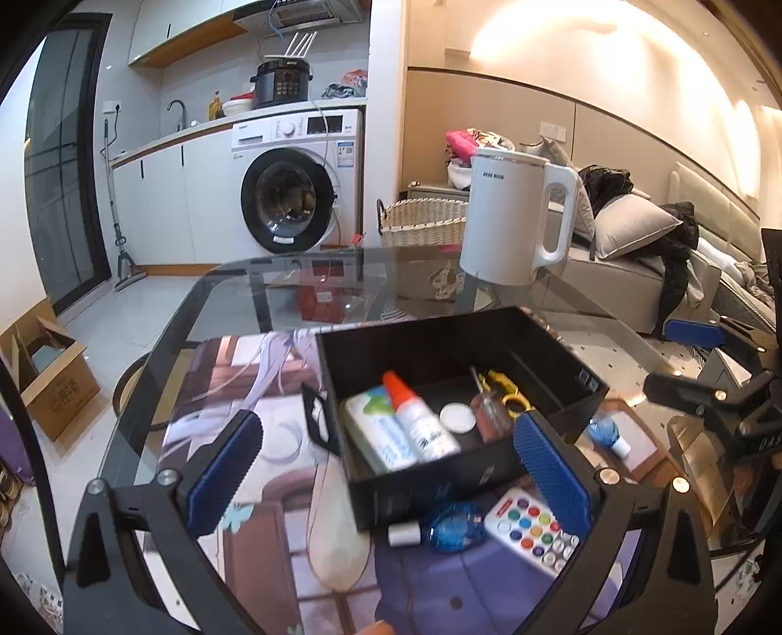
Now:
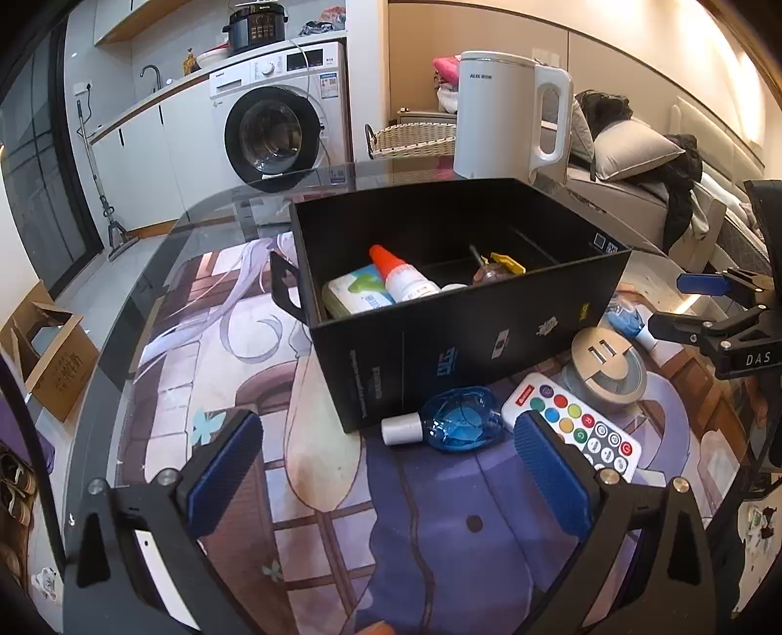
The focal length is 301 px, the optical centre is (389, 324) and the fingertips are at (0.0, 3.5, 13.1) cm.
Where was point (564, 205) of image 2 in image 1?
[559, 340]
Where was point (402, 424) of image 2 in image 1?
[404, 531]
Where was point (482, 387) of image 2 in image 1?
[470, 501]
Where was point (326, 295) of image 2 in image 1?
[343, 414]
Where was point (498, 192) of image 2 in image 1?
[500, 321]
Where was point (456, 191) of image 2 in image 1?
[462, 323]
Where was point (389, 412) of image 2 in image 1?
[395, 519]
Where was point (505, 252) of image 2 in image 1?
[501, 370]
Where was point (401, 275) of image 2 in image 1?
[410, 409]
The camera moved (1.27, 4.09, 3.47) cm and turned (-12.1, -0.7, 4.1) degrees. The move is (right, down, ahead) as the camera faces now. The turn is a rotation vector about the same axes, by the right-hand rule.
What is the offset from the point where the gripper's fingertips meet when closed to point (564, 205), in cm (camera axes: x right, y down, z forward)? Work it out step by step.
In image 1: (559, 340)
Lens distortion: too large to triangulate
Depth ≈ 17.0 cm
Right of the camera ≈ 12.1 cm
Down from the camera ≈ -8.2 cm
From the fingertips = (right, down, depth) − fingertips = (12.1, -8.2, 17.0) − (0.0, 3.5, 13.1) = (12.1, -11.7, 3.9) cm
Between the fingers? no
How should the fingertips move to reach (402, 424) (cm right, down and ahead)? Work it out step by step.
In image 1: (404, 531)
Lens distortion: too large to triangulate
Depth ≈ 13.1 cm
Right of the camera ≈ 0.6 cm
Down from the camera ≈ 4.5 cm
From the fingertips = (right, down, depth) − fingertips = (0.6, 4.5, 13.1) − (0.0, 3.5, 13.1) = (0.6, 1.0, 0.0) cm
Between the fingers? maybe
